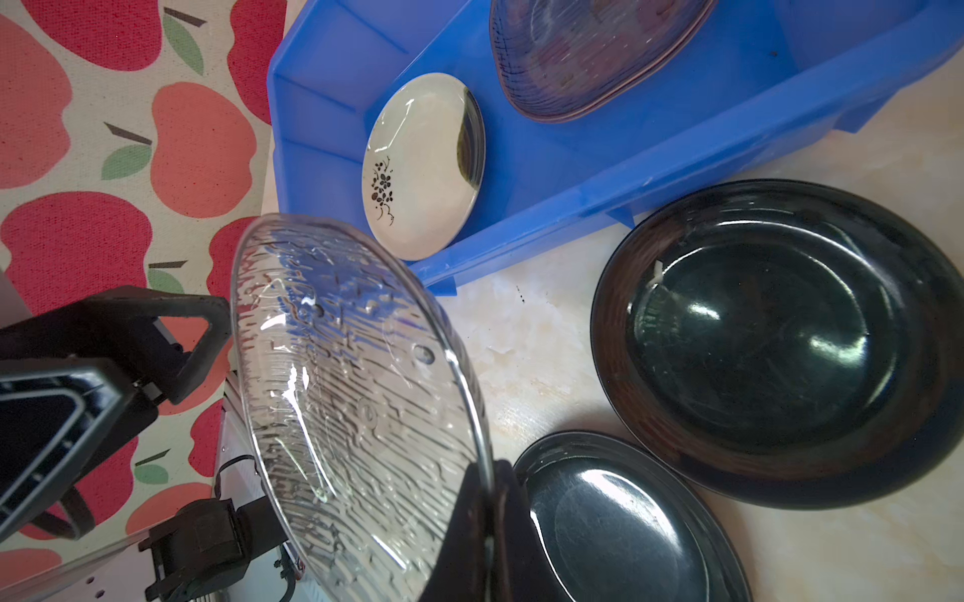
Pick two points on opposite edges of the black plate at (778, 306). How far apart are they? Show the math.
Physical size ≈ 14.5 cm
Opposite edges: (777, 180), (777, 505)
Size in the image = 505 − 180 = 325 px
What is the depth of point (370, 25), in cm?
29.1
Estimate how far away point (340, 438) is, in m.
0.147
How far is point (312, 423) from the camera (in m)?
0.155
